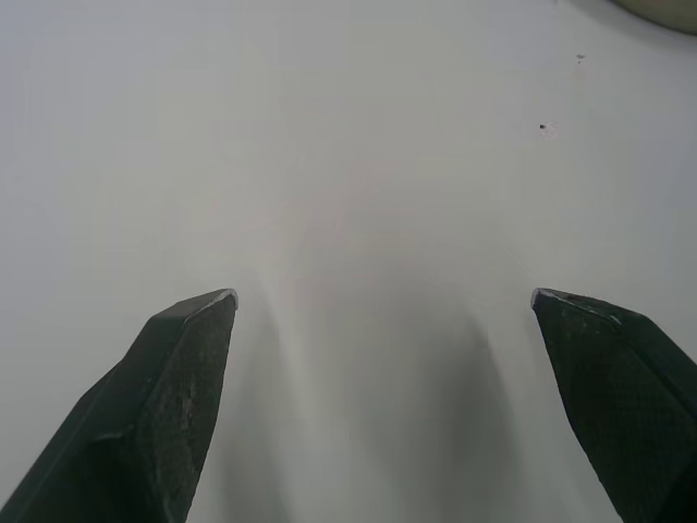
[request] What depth would a depth sensor at the camera report for the point at [253, 436] (cm)? Reply in plain English.
[reply] Maybe 10.7 cm.
[request] i need the depth for the point at [353, 364]
Use cm. Reply in plain English.
[reply] Roughly 11.5 cm.
[request] Estimate, in the real 3D scene, the distance from the point at [603, 372] to the point at [380, 488]. Use cm. Reply in plain English.
[reply] Straight line: 5.9 cm.
[request] Find the distance between the point at [380, 488] and the camera. Use cm. Reply in plain English.
[reply] It's about 10.3 cm away.
[request] Give me the range from the camera to the point at [603, 372]. Use cm. Reply in plain English.
[reply] Roughly 7.4 cm.
[request] distance camera the point at [335, 228]
Use cm. Reply in plain English.
[reply] 13.1 cm from the camera.
